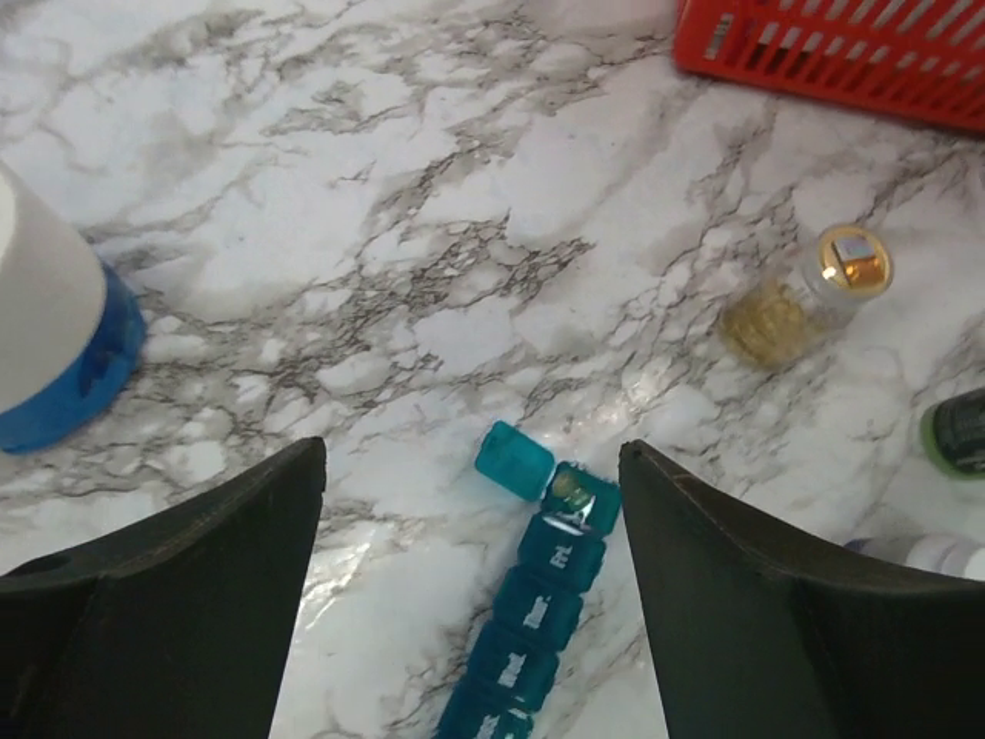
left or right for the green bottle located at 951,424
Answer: right
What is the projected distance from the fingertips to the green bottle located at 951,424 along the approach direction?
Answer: about 11.3 cm
